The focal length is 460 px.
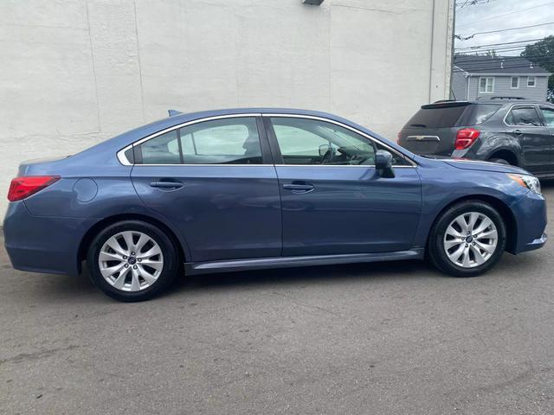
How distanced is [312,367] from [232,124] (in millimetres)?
2199

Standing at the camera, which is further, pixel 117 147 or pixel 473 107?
pixel 473 107

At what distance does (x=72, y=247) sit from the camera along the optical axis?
373cm

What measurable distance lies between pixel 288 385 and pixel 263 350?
44 centimetres

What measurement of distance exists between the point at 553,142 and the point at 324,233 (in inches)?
237

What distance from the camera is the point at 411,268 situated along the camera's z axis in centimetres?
464

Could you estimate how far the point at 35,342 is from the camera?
10.7 ft

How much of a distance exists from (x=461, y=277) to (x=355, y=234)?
3.72 feet

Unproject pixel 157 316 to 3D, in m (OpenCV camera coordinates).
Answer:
(-0.96, 0.88, 3.65)

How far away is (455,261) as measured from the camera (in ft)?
14.0

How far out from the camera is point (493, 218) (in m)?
4.27

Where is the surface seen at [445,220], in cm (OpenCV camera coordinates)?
(155, 12, 420)

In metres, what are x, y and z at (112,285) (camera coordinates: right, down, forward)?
(-1.38, 0.66, 3.83)

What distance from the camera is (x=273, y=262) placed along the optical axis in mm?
4043

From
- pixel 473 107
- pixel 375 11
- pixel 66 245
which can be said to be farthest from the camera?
pixel 375 11

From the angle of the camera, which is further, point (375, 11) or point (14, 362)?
point (375, 11)

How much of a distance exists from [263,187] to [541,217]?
270 centimetres

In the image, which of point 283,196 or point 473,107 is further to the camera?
point 473,107

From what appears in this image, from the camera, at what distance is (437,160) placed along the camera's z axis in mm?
4344

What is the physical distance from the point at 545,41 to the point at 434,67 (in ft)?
257

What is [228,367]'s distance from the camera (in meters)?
2.91

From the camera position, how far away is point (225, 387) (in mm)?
2688

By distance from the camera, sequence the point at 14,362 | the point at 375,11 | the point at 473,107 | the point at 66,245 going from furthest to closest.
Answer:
the point at 375,11
the point at 473,107
the point at 66,245
the point at 14,362
